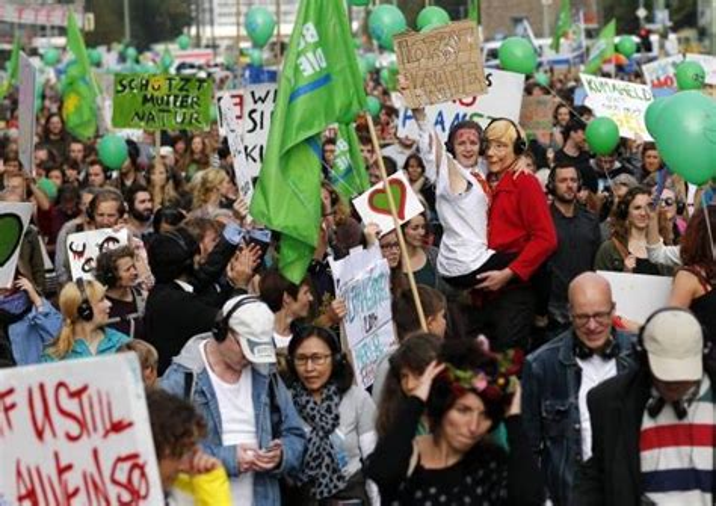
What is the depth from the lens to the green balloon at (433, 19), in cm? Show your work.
Opposite edges: (416, 18), (450, 18)
True size across the line of sight ≈ 30.5 cm
Apparent size = 450 - 416 = 34 px
Focal length ≈ 2020 px
Distance from the camera = focal length · true size / apparent size = 2020 · 30.5 / 34 = 1812.1 cm
